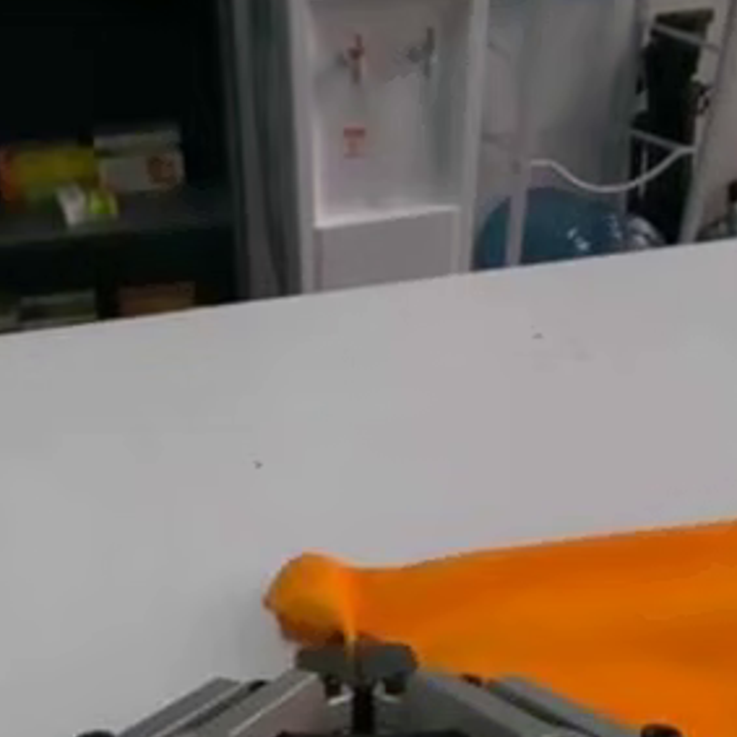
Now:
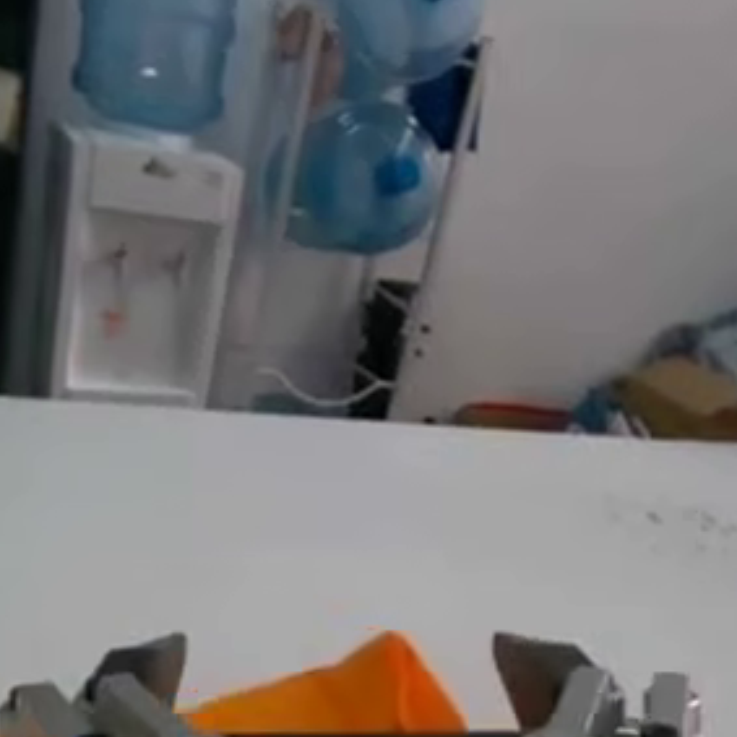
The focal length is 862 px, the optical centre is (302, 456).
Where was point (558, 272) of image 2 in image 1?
out of view
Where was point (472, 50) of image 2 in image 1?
out of view
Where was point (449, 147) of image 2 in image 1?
out of view
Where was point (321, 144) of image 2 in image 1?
out of view
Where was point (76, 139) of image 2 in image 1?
out of view
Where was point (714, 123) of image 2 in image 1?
out of view
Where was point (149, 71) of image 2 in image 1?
out of view
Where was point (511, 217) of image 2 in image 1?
out of view
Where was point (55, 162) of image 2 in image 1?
out of view
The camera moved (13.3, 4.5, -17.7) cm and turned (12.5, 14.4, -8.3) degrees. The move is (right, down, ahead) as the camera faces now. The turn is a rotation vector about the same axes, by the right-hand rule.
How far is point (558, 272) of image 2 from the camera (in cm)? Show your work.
In image 1: out of view, so can't triangulate
Depth by eye ≈ 221.7 cm
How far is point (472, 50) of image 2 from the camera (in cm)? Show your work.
In image 1: out of view, so can't triangulate
Depth by eye ≈ 155.3 cm
